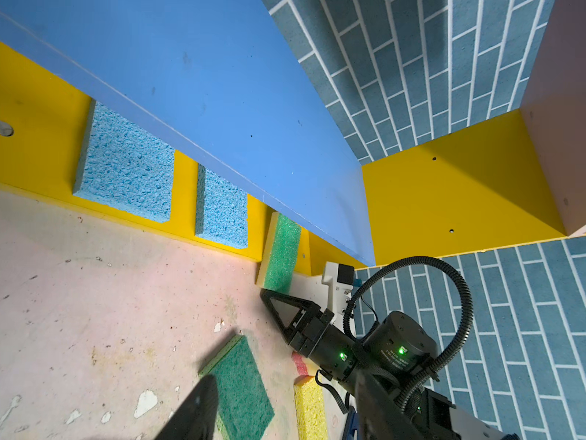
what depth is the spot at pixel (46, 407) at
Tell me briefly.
I'd say 15.5 cm.

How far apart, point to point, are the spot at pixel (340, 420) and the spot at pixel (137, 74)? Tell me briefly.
Best guess: 64.8 cm.

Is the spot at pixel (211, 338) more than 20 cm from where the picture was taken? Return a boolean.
True

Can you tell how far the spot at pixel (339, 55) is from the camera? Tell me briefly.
48.4 cm, roughly.

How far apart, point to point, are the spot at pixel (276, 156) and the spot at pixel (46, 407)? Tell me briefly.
It comes to 24.1 cm.

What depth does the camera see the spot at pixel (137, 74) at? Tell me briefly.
11.9 cm.

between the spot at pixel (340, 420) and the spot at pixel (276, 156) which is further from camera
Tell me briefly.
It would be the spot at pixel (340, 420).

